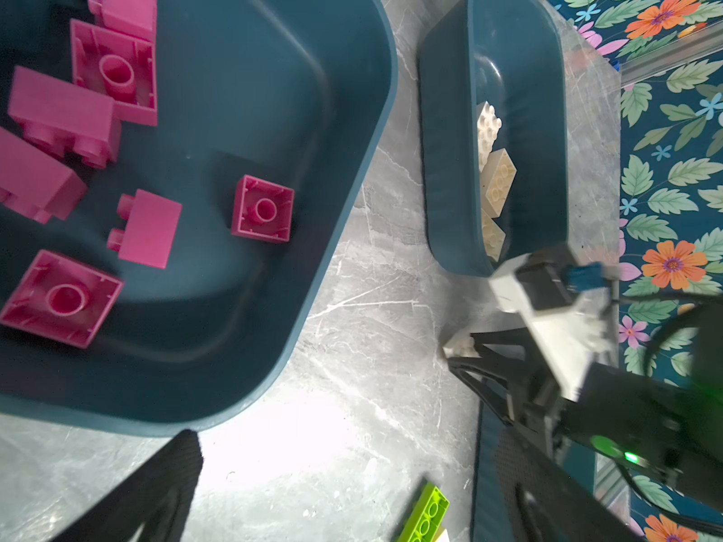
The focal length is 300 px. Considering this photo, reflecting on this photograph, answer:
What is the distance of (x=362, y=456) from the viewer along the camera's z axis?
0.255m

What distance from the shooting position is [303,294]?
0.517 feet

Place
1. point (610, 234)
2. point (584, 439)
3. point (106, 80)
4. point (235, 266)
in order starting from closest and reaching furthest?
point (106, 80), point (235, 266), point (584, 439), point (610, 234)

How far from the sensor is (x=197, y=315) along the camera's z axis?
180 millimetres

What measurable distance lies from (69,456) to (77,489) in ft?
0.056

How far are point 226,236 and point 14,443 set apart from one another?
13.6 cm

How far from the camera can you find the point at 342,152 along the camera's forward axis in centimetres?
19.8

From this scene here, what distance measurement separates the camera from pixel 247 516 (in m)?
0.201

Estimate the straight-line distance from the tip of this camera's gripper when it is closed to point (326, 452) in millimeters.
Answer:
165

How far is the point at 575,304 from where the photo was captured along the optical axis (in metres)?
0.197

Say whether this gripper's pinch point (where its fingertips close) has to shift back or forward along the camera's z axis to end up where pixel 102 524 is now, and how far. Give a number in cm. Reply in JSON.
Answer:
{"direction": "back", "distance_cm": 3.6}

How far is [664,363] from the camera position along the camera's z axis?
23.47 inches

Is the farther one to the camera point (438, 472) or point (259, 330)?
point (438, 472)

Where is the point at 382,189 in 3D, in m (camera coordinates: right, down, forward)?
(0.017, -0.066, 0.268)

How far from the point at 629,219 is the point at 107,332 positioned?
836 millimetres

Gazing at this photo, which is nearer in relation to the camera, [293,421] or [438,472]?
[293,421]

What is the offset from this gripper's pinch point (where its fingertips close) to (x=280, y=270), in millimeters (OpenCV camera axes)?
(-48, -52, 95)

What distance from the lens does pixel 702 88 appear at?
0.552m

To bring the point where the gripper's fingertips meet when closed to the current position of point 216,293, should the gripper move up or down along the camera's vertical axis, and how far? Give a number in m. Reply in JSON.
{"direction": "up", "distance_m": 0.039}

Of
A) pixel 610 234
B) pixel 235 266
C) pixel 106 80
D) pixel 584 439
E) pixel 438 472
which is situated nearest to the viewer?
pixel 106 80

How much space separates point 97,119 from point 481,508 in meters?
0.438

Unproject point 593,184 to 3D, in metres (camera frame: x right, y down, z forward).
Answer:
(0.399, -0.139, 0.534)

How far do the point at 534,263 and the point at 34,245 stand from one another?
0.272m

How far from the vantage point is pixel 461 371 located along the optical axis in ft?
1.001

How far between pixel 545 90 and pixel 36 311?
444 mm

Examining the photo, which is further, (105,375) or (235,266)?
(235,266)

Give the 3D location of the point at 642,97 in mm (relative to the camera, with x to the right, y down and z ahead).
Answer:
(550, -318, 612)
